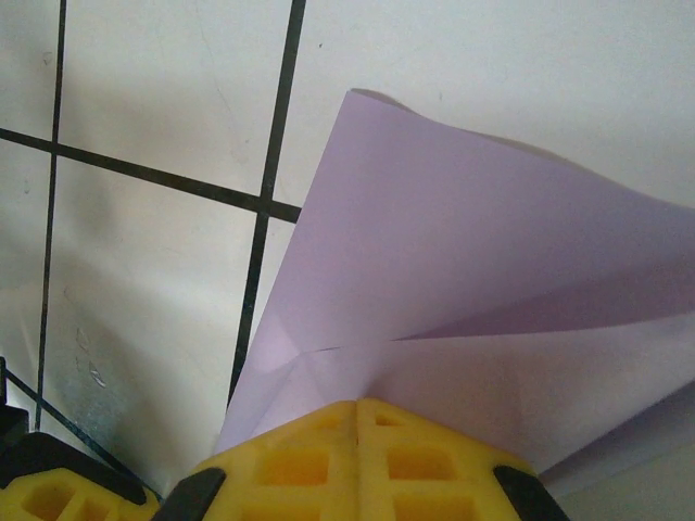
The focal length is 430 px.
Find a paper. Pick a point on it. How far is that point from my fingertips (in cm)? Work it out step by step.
Where the fingertips would meet: at (356, 423), depth ≈ 9.3 cm
Paper: at (471, 281), depth ≈ 8.0 cm
Ahead = object depth − fingertip depth = 8.0 − 9.3 = -1.3 cm
Right of the fingertips ≈ 2.1 cm
Down from the fingertips ≈ -3.1 cm
Distance = √(ahead² + right² + down²) = √((-1.3)² + 2.1² + (-3.1)²) = 4.0 cm
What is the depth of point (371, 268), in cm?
9.1
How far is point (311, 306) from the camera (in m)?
0.099
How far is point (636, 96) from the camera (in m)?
0.066
